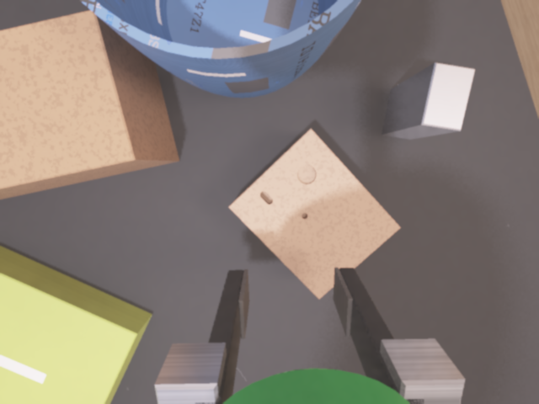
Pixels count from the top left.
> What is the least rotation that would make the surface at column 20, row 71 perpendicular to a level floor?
90°.
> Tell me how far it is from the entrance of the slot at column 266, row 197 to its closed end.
0.3 inches.
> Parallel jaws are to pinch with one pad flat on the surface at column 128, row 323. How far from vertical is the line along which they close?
90°.
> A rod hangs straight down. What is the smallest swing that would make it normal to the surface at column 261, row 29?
0°.
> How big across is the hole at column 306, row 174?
0.5 inches.
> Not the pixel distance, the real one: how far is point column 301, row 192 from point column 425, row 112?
3.4 inches.
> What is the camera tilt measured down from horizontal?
82°.
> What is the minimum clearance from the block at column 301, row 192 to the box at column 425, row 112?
1.7 inches.
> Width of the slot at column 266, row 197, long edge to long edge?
0.2 inches.
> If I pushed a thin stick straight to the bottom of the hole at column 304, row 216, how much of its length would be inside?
0.3 inches.
